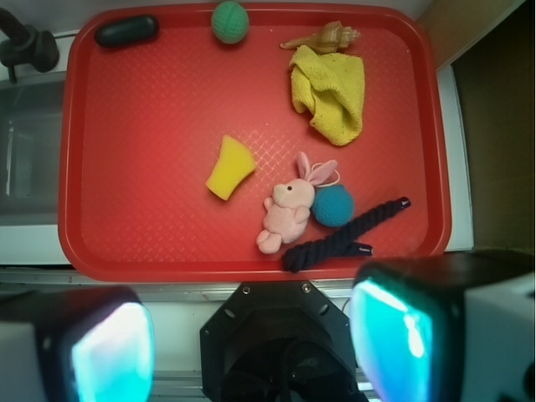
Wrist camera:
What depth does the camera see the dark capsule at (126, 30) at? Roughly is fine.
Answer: 29 cm or so.
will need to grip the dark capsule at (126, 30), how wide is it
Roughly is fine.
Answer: I'd estimate 3 cm.
